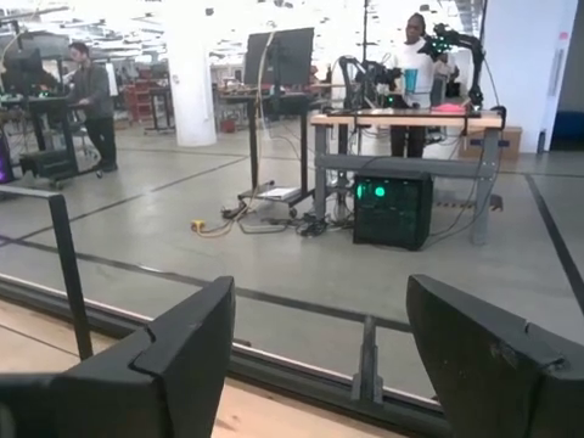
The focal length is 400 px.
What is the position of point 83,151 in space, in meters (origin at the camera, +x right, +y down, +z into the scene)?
(-2.591, -0.838, 4.824)

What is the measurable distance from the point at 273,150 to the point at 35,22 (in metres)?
3.076

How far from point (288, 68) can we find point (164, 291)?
181.2cm

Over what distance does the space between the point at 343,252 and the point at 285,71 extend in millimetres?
1402

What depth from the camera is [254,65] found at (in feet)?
9.766

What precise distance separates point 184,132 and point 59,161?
1.490 metres

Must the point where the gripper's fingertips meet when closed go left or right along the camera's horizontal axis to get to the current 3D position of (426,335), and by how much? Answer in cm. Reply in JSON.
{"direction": "right", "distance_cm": 2.4}

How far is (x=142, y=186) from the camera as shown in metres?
4.241

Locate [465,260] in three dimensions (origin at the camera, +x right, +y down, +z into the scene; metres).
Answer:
(1.103, 0.268, 2.526)

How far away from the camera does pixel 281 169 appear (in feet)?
13.639

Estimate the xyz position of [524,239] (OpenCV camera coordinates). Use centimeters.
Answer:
(165.4, 14.3, 282.0)

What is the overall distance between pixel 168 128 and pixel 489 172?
4.326 metres

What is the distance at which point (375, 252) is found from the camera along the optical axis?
8.748 feet

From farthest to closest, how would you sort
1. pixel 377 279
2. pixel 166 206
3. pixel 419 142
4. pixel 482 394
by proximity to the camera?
pixel 166 206
pixel 419 142
pixel 377 279
pixel 482 394

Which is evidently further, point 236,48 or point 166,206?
point 236,48

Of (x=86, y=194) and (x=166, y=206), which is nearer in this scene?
(x=166, y=206)

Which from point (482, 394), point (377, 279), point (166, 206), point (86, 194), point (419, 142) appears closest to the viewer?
point (482, 394)

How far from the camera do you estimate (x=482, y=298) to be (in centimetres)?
210.0

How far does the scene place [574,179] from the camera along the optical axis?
167.47 inches

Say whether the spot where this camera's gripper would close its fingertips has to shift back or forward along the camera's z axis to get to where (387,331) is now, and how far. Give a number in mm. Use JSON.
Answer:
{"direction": "forward", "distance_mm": 1729}

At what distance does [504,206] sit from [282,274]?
2.286 metres

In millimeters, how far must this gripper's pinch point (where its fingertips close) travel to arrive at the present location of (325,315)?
1930

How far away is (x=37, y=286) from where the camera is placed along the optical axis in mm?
481

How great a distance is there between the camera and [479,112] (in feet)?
8.899

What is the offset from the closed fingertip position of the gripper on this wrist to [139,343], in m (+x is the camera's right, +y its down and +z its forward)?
(-0.035, 0.003, -0.041)

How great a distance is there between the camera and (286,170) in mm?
4111
